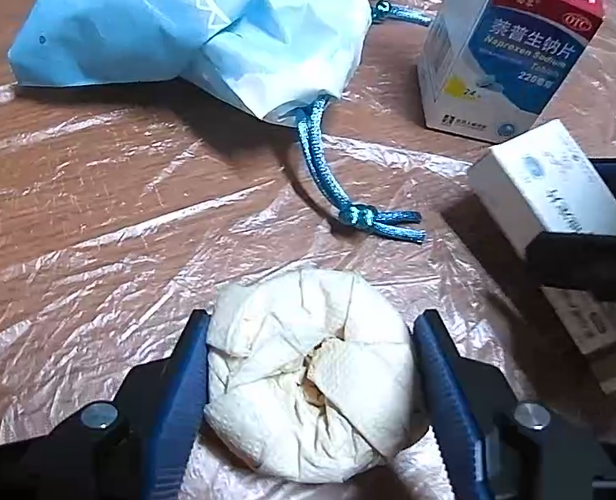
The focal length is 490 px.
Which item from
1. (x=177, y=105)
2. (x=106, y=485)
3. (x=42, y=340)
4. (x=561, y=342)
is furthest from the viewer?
(x=177, y=105)

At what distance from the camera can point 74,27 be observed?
142mm

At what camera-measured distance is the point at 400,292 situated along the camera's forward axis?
154 mm

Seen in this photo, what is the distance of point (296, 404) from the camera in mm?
105

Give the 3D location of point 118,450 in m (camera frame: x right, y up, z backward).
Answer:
(-0.031, -0.034, -0.072)

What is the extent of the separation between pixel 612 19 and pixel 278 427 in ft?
1.387

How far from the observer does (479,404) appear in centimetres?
8.4

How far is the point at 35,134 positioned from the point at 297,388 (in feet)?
0.436

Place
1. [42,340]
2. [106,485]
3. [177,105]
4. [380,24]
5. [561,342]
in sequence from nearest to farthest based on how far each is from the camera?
[106,485]
[42,340]
[561,342]
[177,105]
[380,24]

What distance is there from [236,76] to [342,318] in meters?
0.084

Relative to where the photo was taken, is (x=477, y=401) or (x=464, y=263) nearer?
(x=477, y=401)

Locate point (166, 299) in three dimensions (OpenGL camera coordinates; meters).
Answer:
(-0.042, -0.015, -0.138)

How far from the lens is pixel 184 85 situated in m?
0.182

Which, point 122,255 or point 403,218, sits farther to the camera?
point 403,218

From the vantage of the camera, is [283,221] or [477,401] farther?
[283,221]

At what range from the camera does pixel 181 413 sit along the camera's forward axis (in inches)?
3.52

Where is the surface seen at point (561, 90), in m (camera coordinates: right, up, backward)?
(0.144, 0.088, -0.237)

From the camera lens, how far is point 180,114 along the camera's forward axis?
17.4 cm

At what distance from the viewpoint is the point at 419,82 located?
0.680 ft

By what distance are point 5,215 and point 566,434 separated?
166 mm

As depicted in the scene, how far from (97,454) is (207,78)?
12.3 cm

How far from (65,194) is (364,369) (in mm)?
112

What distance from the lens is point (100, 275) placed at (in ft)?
0.451
